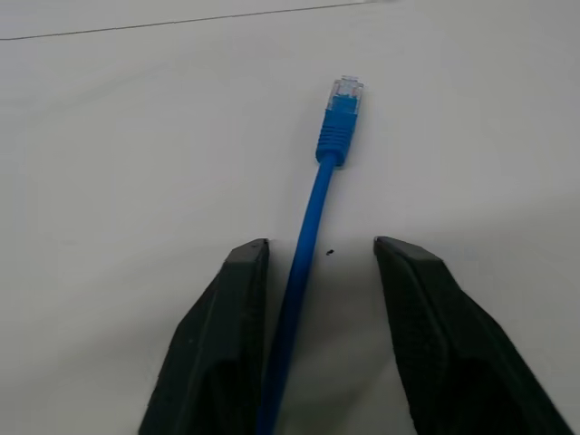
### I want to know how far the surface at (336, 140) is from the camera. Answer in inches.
Roughly 4.3 inches.

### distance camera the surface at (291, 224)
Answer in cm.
It's about 10.4 centimetres away.

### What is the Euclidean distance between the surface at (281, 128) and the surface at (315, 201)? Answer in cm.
approx 3.6 centimetres

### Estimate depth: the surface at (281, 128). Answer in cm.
The depth is 12.3 centimetres.

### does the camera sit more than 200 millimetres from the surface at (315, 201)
No

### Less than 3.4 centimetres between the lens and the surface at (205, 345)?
No

